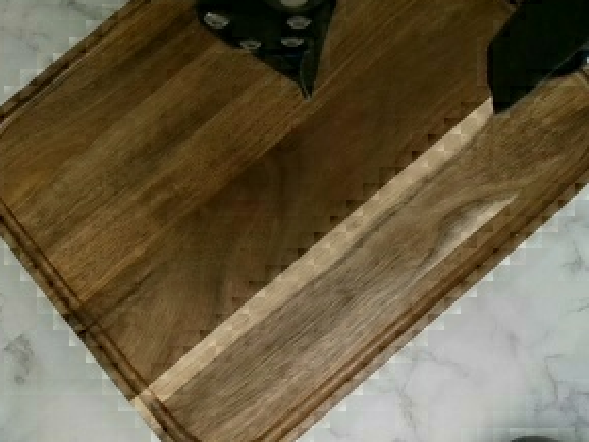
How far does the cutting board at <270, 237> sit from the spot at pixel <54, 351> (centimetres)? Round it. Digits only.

17

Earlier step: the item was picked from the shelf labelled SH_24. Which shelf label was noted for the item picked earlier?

SH_24

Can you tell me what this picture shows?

A wooden cutting board lies at an angle on a pale marbled surface, with dark gripper parts reaching in from the top.

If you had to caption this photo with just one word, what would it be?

Woodgrain

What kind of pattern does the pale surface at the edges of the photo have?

It has grey, marble-like veining on a whitish background.

